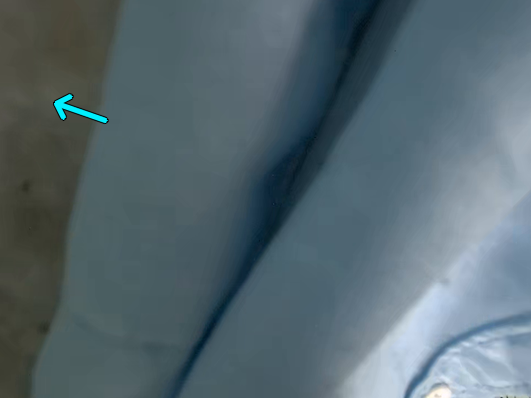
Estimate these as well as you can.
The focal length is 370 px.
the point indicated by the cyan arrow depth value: 1.9 inches.
